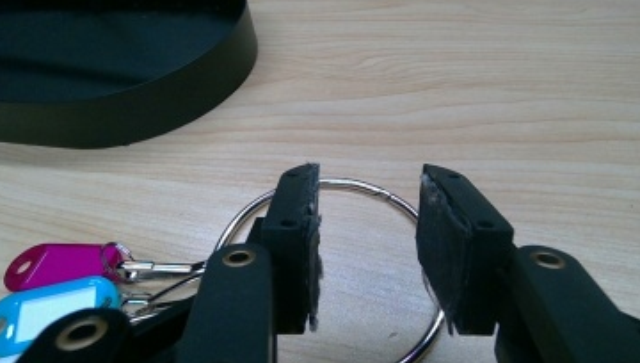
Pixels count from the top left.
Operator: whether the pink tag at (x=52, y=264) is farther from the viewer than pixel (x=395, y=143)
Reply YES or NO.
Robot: NO
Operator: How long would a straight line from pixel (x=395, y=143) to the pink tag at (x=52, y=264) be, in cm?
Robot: approx. 15.1 centimetres
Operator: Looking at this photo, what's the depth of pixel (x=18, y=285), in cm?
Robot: approx. 14.8 centimetres
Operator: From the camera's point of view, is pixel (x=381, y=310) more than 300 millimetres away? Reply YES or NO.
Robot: NO
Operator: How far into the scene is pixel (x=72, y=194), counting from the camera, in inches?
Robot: approx. 7.2 inches
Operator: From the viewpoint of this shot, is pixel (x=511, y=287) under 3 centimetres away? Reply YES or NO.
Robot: NO
